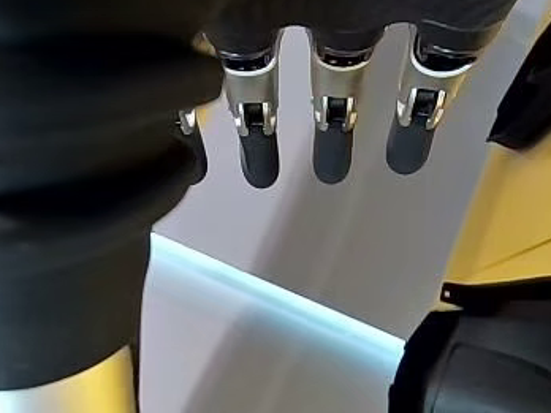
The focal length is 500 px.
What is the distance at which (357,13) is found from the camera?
9.2 cm

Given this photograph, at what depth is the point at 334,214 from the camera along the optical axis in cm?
94.4

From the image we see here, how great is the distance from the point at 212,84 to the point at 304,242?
0.876 meters

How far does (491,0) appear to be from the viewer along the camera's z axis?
91 mm

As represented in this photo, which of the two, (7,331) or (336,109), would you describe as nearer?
(7,331)

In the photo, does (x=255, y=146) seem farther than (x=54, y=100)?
Yes

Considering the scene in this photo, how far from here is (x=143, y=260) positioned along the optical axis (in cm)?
6.8

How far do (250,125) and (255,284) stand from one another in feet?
2.443

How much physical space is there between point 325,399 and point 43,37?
0.867 meters

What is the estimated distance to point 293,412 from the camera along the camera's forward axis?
83.0cm

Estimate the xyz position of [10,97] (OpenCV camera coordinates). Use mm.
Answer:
(-24, -10, 49)

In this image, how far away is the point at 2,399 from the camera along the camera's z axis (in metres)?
0.064

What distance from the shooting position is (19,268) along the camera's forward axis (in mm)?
56

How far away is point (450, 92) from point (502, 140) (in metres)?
0.359

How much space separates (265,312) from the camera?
88.8cm

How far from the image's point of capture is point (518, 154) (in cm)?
47.0

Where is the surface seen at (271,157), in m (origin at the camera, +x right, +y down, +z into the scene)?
(-0.001, -0.018, 0.191)

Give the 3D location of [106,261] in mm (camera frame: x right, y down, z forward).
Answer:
(-20, 7, 62)

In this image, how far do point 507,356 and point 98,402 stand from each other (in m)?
0.277

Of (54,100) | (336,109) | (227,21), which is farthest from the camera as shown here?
(336,109)

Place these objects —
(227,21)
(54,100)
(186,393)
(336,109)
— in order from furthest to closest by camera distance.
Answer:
1. (186,393)
2. (336,109)
3. (227,21)
4. (54,100)

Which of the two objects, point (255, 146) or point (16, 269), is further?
point (255, 146)

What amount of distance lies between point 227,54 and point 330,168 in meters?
0.067
